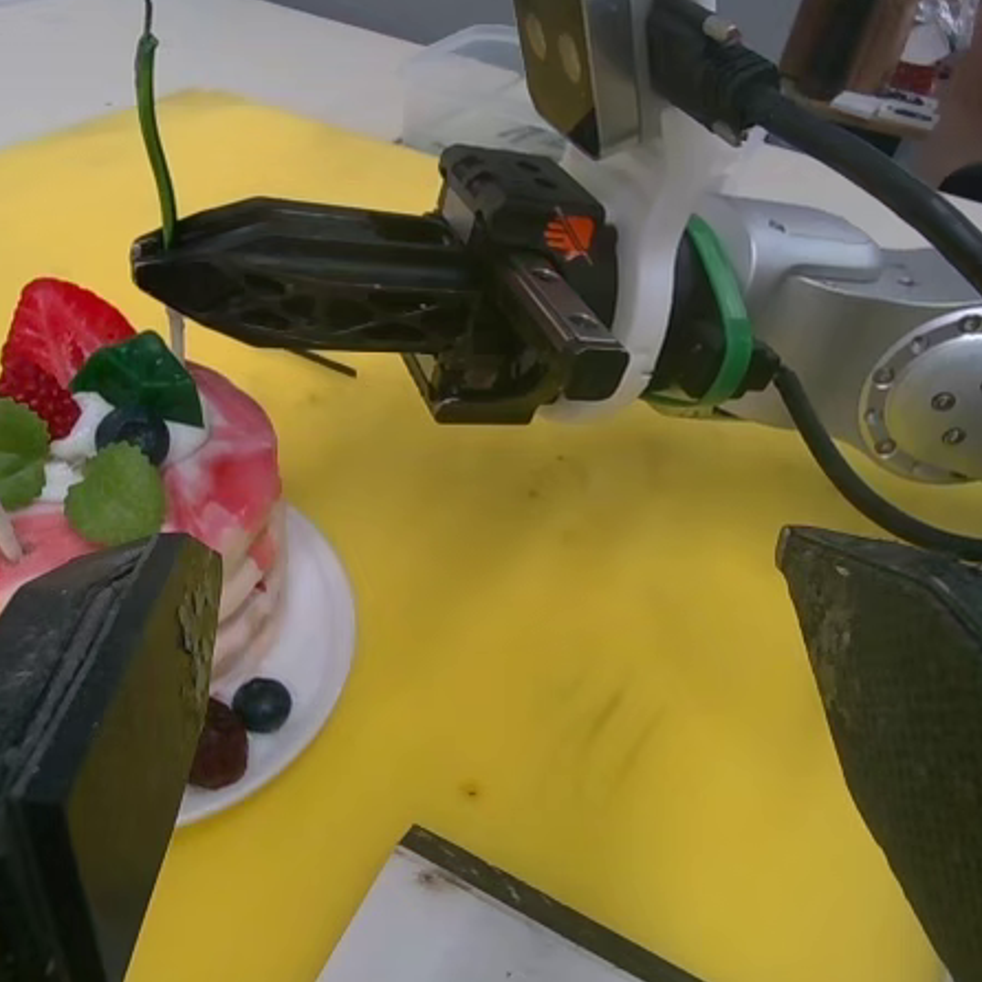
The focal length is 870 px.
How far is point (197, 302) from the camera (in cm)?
18.5
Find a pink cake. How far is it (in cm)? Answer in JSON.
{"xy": [216, 470], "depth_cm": 19.0}
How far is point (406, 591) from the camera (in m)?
0.253
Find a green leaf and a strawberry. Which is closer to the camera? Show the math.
Green leaf: pixel (115, 505), depth ≈ 16.6 cm
Strawberry: pixel (60, 322), depth ≈ 18.9 cm
Compare the depths: 16.6 < 18.9
Closer to the camera: green leaf
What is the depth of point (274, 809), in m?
0.200
